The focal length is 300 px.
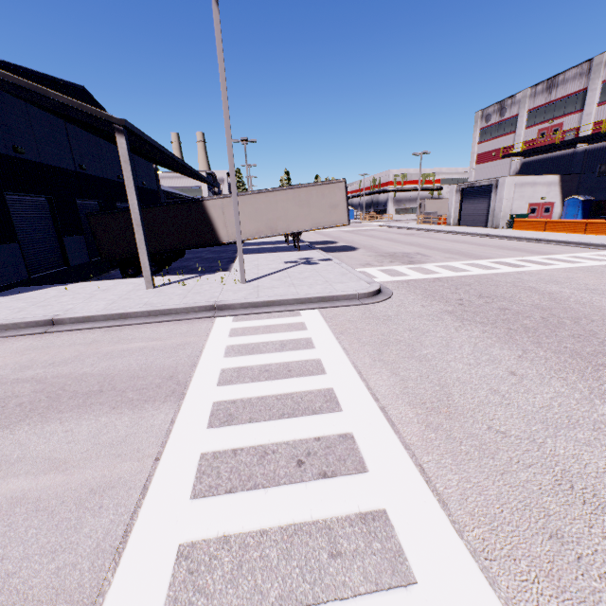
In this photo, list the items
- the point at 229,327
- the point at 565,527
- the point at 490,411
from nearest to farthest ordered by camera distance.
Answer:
the point at 565,527 < the point at 490,411 < the point at 229,327

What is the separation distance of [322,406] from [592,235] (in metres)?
27.4

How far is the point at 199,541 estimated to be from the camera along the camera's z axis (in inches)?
105

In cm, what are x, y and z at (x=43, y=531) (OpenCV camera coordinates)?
(-239, 210, 279)

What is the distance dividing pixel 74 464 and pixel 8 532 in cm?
79

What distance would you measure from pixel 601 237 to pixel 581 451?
2466cm

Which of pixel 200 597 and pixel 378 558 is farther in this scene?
pixel 378 558

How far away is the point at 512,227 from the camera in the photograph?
28547 millimetres

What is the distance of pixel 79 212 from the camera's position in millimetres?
17047

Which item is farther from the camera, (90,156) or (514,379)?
(90,156)

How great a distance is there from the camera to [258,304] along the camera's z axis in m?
8.96

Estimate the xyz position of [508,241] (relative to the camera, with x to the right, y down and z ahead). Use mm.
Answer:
(15081, -4472, 22188)

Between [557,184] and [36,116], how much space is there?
40879mm

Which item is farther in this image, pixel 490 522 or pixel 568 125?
pixel 568 125

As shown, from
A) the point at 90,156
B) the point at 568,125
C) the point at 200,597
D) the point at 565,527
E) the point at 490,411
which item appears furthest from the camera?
the point at 568,125

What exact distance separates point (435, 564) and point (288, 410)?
2.39m

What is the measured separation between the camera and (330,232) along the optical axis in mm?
40156

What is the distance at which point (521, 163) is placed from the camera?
36469 millimetres

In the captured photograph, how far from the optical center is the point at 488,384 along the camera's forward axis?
187 inches

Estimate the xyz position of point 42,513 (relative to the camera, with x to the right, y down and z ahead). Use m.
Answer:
(-2.55, 2.06, 2.96)

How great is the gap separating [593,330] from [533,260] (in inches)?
386

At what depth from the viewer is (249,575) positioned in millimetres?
2389

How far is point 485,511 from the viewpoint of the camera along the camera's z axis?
280cm
